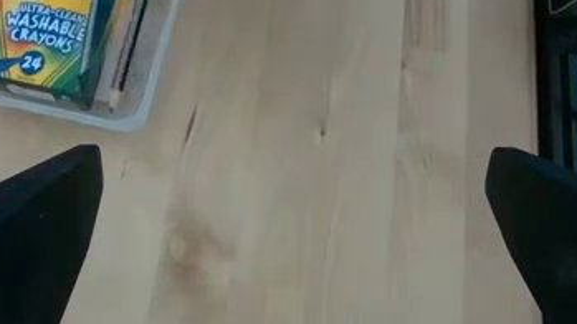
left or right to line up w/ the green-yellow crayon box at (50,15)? Left
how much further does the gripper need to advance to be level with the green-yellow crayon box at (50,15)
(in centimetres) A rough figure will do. 24 cm
